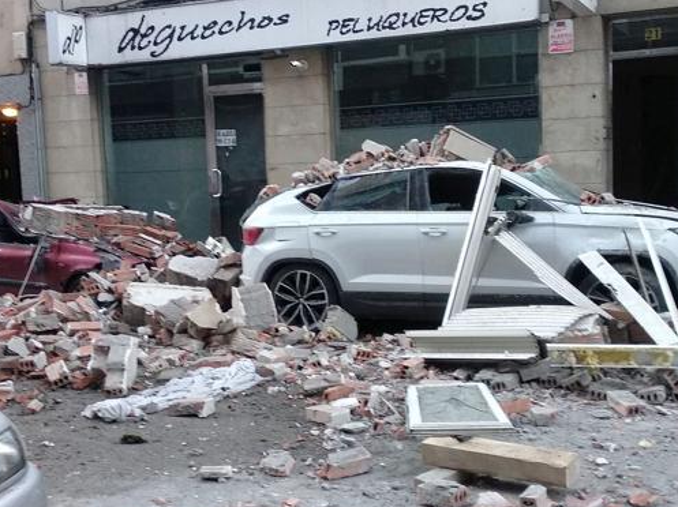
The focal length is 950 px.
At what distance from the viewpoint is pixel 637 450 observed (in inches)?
211

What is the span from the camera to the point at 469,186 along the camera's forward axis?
8811 mm

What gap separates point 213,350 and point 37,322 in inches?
64.9

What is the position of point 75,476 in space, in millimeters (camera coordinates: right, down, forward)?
(-1454, 1232, 5219)

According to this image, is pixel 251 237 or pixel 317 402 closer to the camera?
pixel 317 402

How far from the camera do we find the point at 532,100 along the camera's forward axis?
40.1ft

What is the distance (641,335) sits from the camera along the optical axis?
717 cm

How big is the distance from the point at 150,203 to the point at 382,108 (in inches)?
165

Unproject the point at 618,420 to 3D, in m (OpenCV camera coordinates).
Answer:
(1.75, 1.04, 5.91)

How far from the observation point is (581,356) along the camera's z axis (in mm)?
6450

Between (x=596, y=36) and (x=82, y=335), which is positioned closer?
(x=82, y=335)

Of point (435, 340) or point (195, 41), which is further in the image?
point (195, 41)

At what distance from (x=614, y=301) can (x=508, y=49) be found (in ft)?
18.3

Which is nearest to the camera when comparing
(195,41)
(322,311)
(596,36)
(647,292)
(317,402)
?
(317,402)

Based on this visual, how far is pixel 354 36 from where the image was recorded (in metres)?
12.8

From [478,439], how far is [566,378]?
5.82 ft

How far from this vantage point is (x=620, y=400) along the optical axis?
6094 mm

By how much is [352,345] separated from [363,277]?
96 centimetres

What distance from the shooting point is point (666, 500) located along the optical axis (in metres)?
4.70

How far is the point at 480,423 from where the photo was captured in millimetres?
5067

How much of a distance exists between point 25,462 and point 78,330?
4.62 metres

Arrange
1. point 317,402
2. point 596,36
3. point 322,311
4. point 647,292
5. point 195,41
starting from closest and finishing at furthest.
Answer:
1. point 317,402
2. point 647,292
3. point 322,311
4. point 596,36
5. point 195,41

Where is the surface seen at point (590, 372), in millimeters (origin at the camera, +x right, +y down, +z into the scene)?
(1743, 829, 6575)
